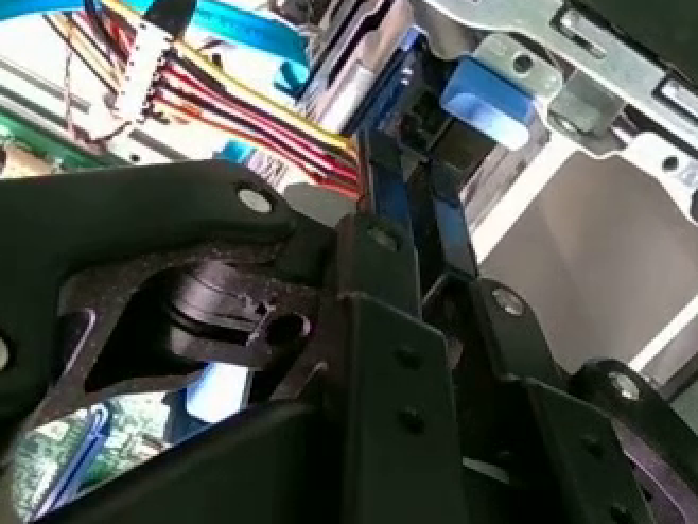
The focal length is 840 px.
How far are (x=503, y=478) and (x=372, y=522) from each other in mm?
31

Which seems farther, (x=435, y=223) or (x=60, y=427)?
(x=60, y=427)

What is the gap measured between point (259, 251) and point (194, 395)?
0.287 feet

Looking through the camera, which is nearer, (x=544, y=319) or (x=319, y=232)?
(x=319, y=232)

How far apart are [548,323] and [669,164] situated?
0.101m

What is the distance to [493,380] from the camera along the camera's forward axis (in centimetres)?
10.9

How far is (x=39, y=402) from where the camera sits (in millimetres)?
70

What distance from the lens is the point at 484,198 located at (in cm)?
17.1

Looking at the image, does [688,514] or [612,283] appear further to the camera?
[612,283]

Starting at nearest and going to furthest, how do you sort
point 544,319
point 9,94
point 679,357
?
point 679,357
point 544,319
point 9,94

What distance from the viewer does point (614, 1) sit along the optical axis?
0.424ft

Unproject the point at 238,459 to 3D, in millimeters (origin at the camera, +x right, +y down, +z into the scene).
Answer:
(-10, 19, 80)

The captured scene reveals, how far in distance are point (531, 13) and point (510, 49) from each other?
0.013 meters

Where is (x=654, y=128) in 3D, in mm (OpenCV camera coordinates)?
(56, -25, 155)

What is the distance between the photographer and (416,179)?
152mm

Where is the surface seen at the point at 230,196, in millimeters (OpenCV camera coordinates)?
(-16, -9, 111)

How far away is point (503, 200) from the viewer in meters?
0.168

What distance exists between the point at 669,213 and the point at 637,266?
0.016 meters

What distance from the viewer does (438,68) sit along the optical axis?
159 mm

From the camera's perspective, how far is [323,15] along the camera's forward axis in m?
0.251

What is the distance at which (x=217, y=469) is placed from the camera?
0.254ft

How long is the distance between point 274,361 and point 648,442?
52 millimetres

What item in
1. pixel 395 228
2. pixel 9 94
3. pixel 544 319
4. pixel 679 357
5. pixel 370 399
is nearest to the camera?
pixel 370 399
